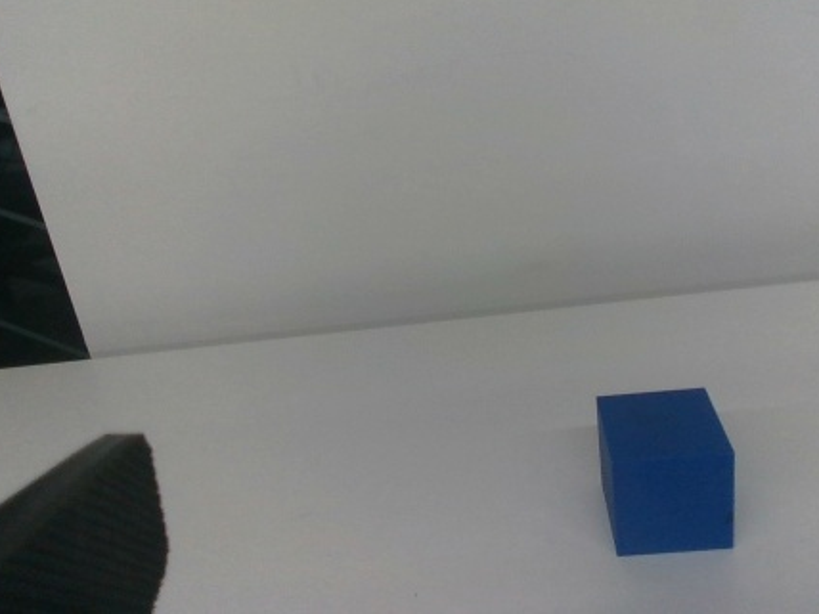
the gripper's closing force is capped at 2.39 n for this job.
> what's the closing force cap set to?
the closing force is capped at 2.39 n.
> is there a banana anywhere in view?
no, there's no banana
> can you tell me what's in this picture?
a blue cube sits on a plain white surface in front of a pale wall or panel, with a dark ridged gripper finger poking in at the lower left.
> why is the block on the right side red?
the block on the right is actually blue, not red.
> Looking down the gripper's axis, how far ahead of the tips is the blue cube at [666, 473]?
approximately 0.196 m
